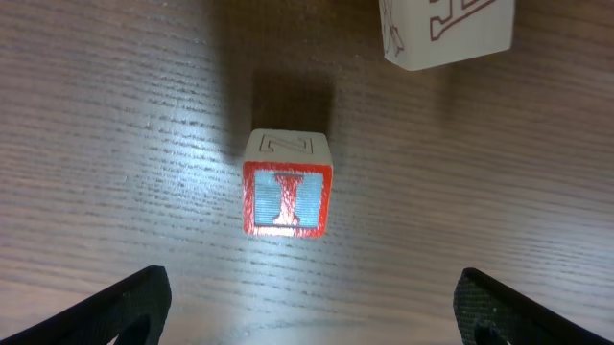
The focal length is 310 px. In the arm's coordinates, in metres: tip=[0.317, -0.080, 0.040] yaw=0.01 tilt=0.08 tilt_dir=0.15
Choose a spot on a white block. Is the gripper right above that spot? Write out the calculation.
White block: pixel (284, 147)
Spot straight below the gripper: (302, 241)
Error right in the image ≈ -0.006 m
Error up in the image ≈ 0.032 m
Image right, in the arm's axes = (cos(yaw), sin(yaw)) = (cos(0.01), sin(0.01)) = (1.000, 0.010)
Image up, in the arm's axes = (-sin(yaw), cos(yaw)) = (-0.010, 1.000)
Move = error right × image right + error up × image up = -0.006 × (1.000, 0.010) + 0.032 × (-0.010, 1.000) = (-0.006, 0.032) m
New position = tip + move = (0.317, -0.080) + (-0.006, 0.032) = (0.311, -0.048) m
Distance to move = √((-0.006)² + 0.032²) = 0.033 m
Lined up (within 0.02 m)? 0.033 ≥ 0.02, so no
